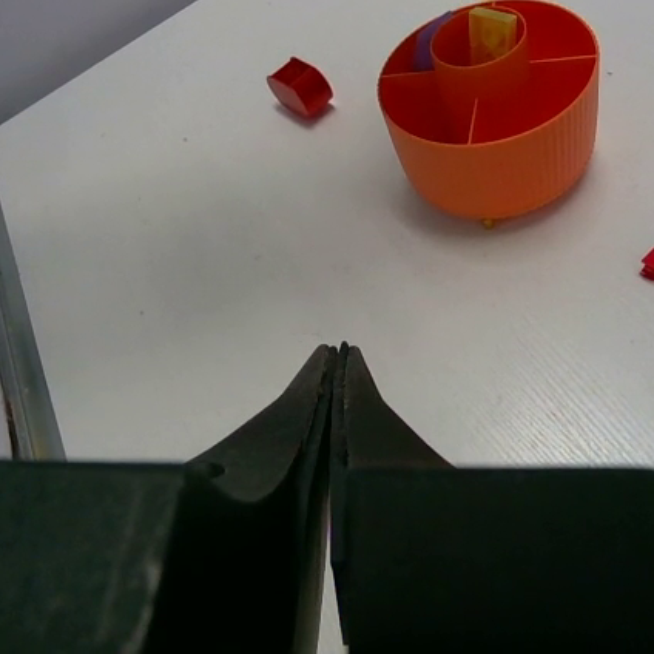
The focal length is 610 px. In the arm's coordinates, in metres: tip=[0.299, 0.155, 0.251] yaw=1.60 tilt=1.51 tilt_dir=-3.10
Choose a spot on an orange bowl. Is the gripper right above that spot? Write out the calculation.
Orange bowl: at (526, 144)
Where the gripper would land: (465, 563)
Offset right in the picture ≈ 0.070 m
Offset up in the picture ≈ 0.217 m
Picture right, in the arm's axes = (cos(yaw), sin(yaw)) = (cos(1.60), sin(1.60)) = (-0.029, 1.000)
Picture up, in the arm's axes = (-sin(yaw), cos(yaw)) = (-1.000, -0.029)
Move = offset right · picture right + offset up · picture up = 0.070 · (-0.029, 1.000) + 0.217 · (-1.000, -0.029) = (-0.219, 0.064) m
Target = tip + move = (0.299, 0.155) + (-0.219, 0.064) = (0.080, 0.219) m
Length of the move = √((-0.219)² + 0.064²) = 0.228 m
Lined up (within 0.02 m)? 0.228 ≥ 0.02, so no
